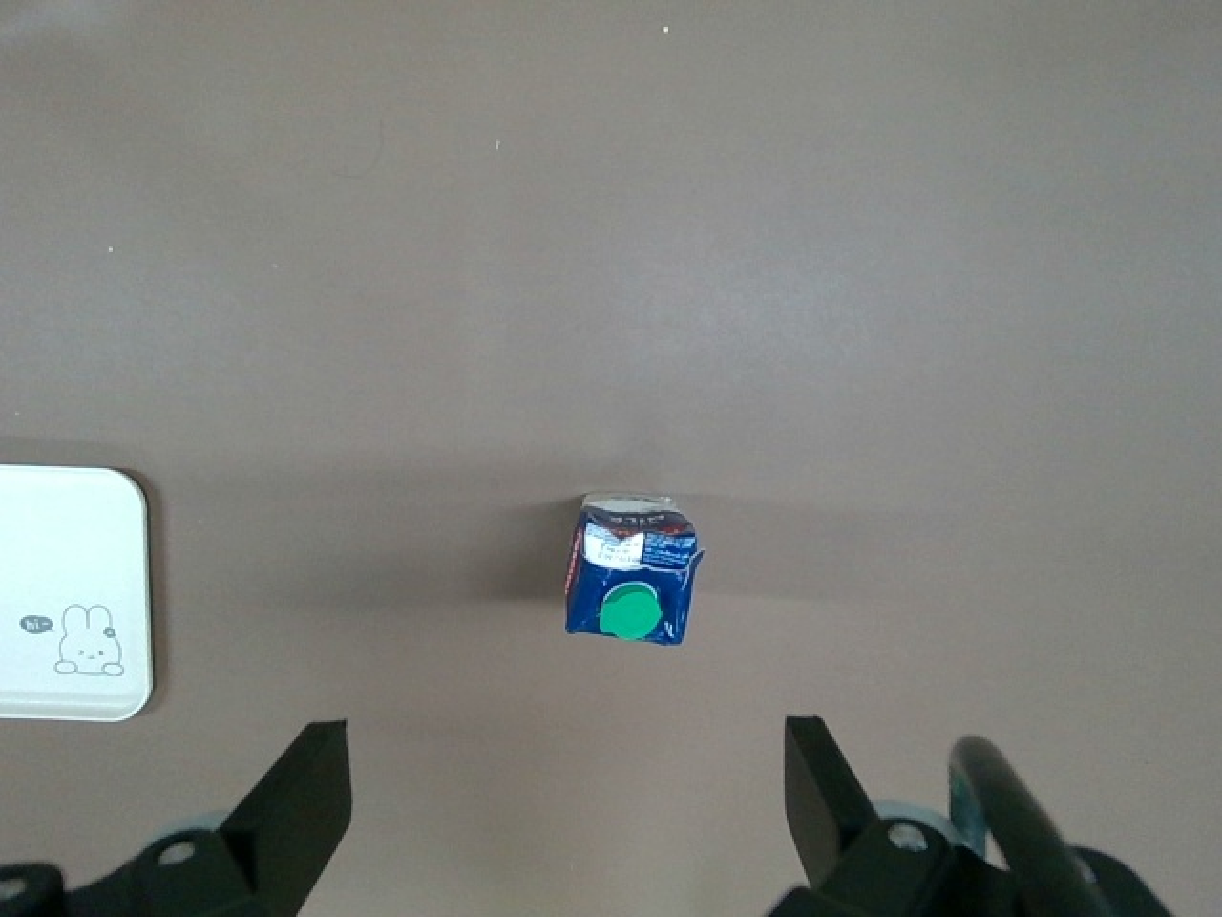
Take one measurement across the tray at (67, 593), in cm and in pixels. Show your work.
True size ≈ 22.2 cm
Edges: (76, 469), (76, 719)
Size in pixels = 719 − 469 = 250 px
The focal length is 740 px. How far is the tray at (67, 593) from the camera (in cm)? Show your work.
Distance from the camera = focal length × true size ÷ size in pixels = 740 × 22.2 ÷ 250 = 65.7 cm
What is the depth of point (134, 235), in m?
0.593
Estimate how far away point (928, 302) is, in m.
0.588
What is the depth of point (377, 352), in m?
0.602
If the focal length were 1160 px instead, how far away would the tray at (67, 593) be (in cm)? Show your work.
Distance from the camera = focal length × true size ÷ size in pixels = 1160 × 22.2 ÷ 250 = 103.0 cm
